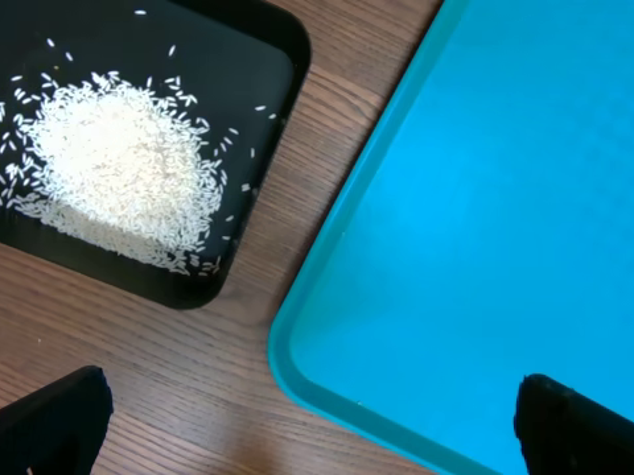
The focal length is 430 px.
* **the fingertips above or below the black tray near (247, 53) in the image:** below
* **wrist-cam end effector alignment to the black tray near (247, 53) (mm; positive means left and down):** [44, -58]
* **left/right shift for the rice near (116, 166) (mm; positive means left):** 132
